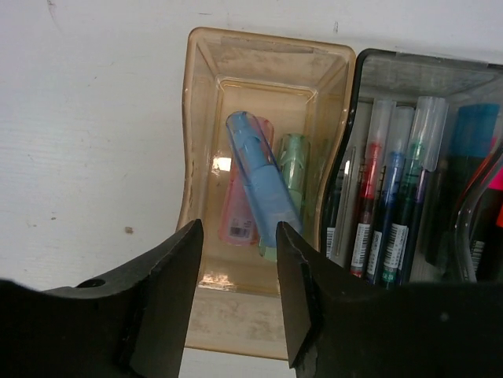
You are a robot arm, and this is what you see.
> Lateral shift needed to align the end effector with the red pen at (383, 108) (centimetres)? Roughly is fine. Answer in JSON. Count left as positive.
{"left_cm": -9}
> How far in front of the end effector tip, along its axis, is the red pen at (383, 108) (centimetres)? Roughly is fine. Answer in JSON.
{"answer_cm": 9}
